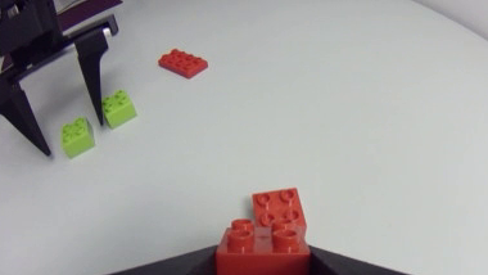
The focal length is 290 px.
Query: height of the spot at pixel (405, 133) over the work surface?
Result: Its height is 0 mm.
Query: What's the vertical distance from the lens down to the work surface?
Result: The camera is at 186 mm.
